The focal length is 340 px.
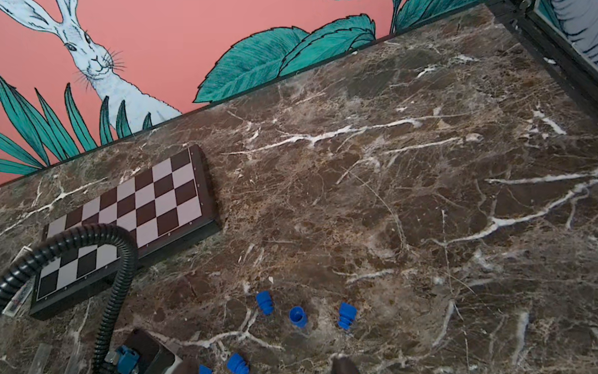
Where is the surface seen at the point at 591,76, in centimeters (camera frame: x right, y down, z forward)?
(35.9, -12.9, 46.7)

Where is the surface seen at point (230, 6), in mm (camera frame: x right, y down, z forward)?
(-110, -264, 517)

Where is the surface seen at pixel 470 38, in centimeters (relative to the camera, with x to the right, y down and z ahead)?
(23.8, -19.7, 50.8)

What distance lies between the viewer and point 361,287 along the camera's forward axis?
1.174 feet

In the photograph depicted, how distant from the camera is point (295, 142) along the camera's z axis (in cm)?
48.9

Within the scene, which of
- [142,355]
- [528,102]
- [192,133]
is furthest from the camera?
[192,133]

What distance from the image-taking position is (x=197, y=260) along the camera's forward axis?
425 mm

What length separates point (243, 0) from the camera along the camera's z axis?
20.21 inches

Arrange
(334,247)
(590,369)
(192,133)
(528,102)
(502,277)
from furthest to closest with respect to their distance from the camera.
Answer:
(192,133), (528,102), (334,247), (502,277), (590,369)

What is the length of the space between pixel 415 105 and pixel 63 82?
580 millimetres

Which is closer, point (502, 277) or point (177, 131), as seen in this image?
point (502, 277)

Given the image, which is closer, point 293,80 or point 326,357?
point 326,357

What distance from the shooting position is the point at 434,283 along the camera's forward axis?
1.127 feet

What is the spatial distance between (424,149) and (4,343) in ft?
2.02

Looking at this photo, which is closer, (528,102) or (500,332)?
(500,332)

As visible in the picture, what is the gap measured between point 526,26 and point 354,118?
0.27 m

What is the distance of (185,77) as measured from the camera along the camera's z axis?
58.9 centimetres

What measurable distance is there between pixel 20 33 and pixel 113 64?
5.43 inches

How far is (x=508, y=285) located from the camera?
32.8 cm

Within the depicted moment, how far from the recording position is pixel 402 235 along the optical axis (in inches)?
14.83

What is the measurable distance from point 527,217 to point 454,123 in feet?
0.43

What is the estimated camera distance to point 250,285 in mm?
388

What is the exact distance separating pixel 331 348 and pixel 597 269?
9.19 inches
